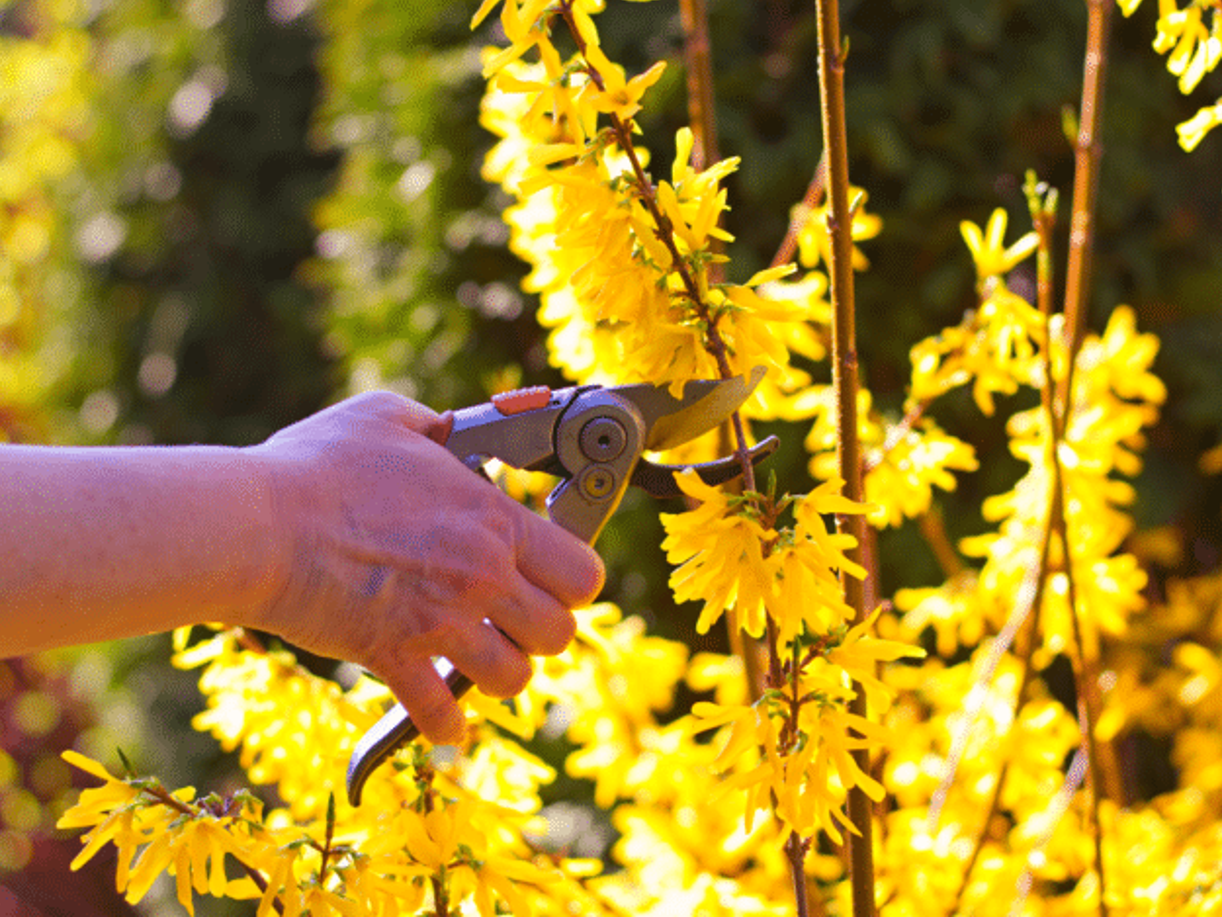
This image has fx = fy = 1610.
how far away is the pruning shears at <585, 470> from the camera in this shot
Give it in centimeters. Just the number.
52.0
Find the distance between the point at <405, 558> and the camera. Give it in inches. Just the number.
18.3
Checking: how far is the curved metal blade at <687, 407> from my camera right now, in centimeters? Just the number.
51.6
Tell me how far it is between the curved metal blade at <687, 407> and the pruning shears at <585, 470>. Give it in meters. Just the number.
0.039
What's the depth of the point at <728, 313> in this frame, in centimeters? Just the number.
50.2
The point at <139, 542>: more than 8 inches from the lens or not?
yes
